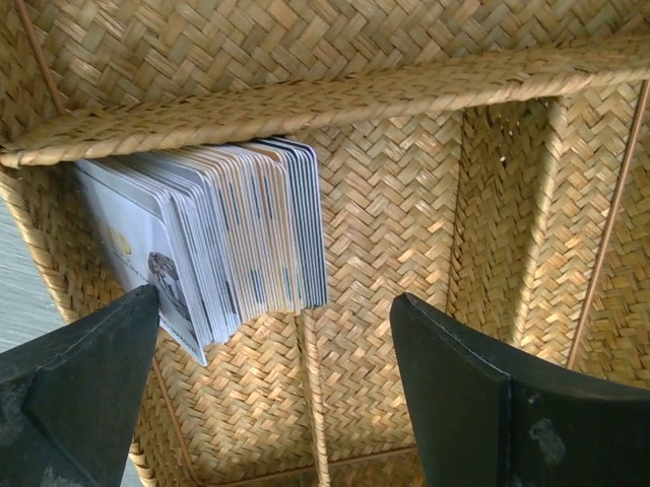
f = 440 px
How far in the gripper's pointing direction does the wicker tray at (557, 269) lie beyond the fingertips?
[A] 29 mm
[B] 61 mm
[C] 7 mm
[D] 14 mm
B
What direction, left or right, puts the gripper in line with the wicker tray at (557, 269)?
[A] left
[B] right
B
